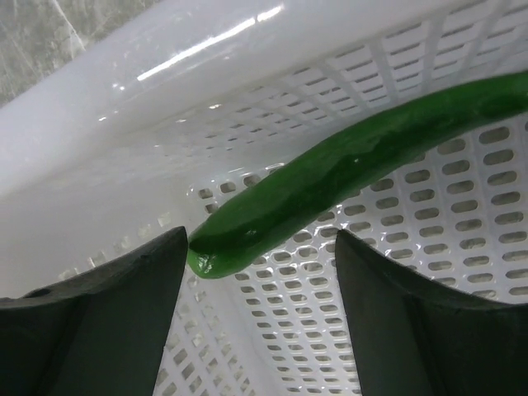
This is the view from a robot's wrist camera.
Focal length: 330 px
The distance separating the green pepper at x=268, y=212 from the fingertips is 2 cm.
